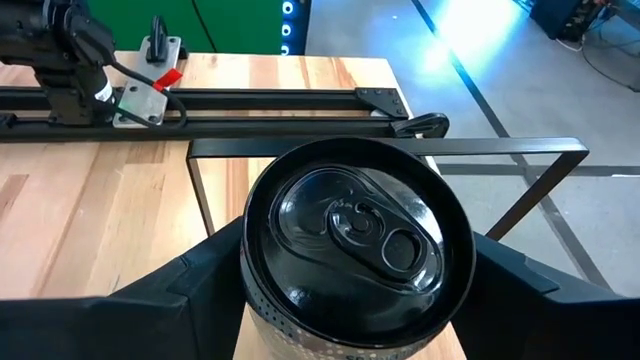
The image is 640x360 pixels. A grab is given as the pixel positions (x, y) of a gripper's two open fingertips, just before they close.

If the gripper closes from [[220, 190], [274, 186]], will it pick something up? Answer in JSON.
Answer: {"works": false, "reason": "finger_hits_object"}

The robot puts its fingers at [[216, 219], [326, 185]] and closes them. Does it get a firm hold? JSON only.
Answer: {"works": false, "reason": "slips"}

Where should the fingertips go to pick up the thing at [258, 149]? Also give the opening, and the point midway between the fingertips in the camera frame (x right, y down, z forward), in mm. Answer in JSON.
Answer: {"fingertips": [[233, 216], [237, 163]], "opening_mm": 33, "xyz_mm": [-42, 6, 165]}

